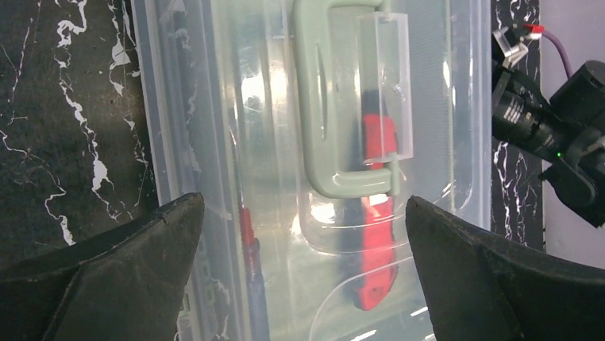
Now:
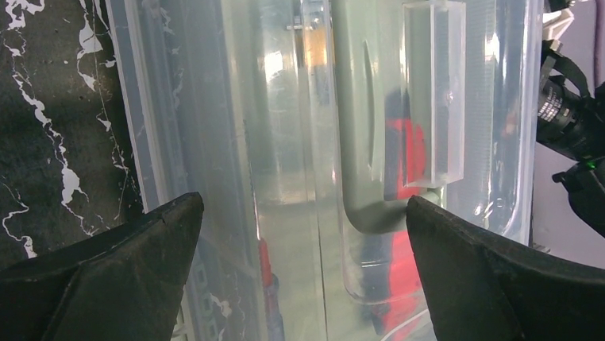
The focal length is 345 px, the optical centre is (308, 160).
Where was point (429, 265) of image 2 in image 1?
on the gripper
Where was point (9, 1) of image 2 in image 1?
[60, 24]
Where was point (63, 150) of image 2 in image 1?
[95, 145]
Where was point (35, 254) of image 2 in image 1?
[68, 232]
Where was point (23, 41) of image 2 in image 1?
[68, 56]
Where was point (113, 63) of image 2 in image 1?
[138, 74]
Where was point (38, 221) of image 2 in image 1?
[73, 203]
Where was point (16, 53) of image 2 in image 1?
[63, 65]
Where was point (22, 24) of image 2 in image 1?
[69, 42]
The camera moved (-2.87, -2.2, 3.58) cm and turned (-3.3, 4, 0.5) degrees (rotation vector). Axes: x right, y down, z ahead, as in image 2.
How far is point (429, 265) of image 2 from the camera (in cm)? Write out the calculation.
Match in image 1: it moves with the camera, so can't triangulate
Estimated depth ≈ 12.2 cm
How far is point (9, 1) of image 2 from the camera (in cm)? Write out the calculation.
Match in image 1: (60, 24)
Lens distortion: small
Without the rotation = (60, 24) rotated by (3.3, -4, -0.5) degrees = (13, -6)
Parallax in y = -6 - 1 = -7 px, too small to triangulate
Estimated depth ≈ 22.8 cm
